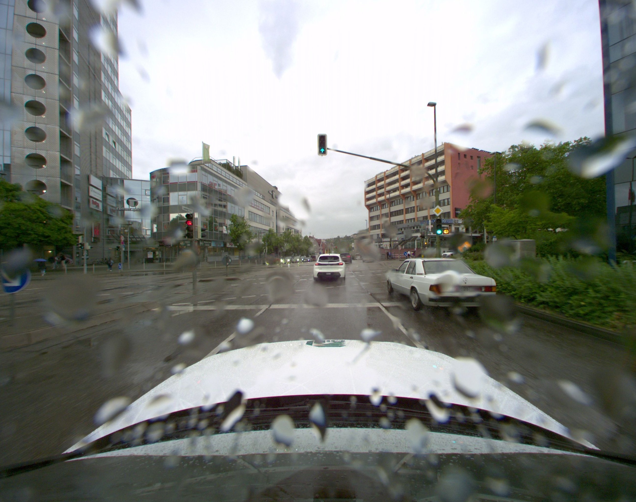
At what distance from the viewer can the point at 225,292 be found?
9385mm

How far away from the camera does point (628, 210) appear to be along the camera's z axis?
12095 millimetres

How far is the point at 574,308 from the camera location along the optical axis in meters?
4.87

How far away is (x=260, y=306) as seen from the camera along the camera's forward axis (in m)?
6.77

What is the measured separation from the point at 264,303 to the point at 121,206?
174ft

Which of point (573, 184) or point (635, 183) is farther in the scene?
point (573, 184)

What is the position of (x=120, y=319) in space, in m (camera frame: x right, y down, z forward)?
(-4.87, 1.65, 5.72)

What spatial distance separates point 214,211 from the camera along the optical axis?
141ft

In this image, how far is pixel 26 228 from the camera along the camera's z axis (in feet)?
82.4

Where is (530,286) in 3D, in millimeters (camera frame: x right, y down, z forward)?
(5195, 916, 5953)

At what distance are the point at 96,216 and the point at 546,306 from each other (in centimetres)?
5740

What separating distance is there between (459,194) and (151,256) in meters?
74.9

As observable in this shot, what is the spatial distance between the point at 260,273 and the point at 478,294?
1519 cm

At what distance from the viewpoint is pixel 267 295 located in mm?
8530

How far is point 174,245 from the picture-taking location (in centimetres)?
4222

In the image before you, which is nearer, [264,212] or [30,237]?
[30,237]

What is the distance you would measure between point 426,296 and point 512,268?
4.22 meters

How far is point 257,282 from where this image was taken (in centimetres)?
1244

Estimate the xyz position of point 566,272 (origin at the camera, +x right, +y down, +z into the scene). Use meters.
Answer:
(5.65, 0.53, 5.52)

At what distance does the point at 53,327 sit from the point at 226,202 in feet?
151

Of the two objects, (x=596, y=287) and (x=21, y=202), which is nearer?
(x=596, y=287)

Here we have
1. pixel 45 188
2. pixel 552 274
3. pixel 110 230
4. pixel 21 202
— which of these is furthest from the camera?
pixel 110 230

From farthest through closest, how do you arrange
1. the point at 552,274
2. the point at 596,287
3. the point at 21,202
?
1. the point at 21,202
2. the point at 552,274
3. the point at 596,287
